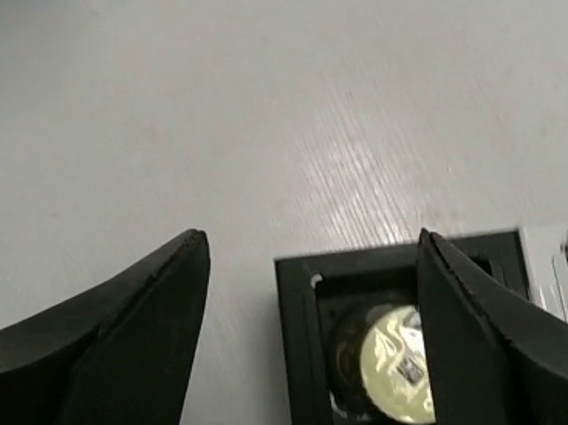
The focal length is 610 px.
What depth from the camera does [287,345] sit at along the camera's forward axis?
25.2 centimetres

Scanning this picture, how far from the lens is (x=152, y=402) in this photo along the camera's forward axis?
110mm

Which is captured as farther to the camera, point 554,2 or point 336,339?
point 554,2

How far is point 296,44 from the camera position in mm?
422

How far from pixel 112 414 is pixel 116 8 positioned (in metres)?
0.393

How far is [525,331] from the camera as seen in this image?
8.4 centimetres

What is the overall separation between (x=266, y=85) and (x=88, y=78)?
0.121 m

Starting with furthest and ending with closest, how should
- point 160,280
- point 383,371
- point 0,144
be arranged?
point 0,144, point 383,371, point 160,280

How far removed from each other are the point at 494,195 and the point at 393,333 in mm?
183

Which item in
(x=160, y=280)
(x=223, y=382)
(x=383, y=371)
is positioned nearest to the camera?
(x=160, y=280)

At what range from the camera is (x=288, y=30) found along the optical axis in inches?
16.71

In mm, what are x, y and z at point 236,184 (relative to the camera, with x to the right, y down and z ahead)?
(-31, -19, 402)

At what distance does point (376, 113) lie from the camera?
40.9 centimetres

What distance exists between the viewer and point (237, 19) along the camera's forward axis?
1.402ft

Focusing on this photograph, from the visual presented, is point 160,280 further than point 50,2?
No

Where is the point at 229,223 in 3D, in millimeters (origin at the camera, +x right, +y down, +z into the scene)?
(-34, 7, 397)

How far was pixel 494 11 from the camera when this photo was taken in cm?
42.3

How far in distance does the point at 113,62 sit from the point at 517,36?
28.6cm

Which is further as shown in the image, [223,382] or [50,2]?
[50,2]

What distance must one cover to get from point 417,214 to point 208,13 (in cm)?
20.4

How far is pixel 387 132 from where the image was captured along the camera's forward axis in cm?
40.7

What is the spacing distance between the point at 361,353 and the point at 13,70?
31.8 centimetres

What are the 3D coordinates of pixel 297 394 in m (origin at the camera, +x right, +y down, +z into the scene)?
(0.006, 0.073, 0.248)
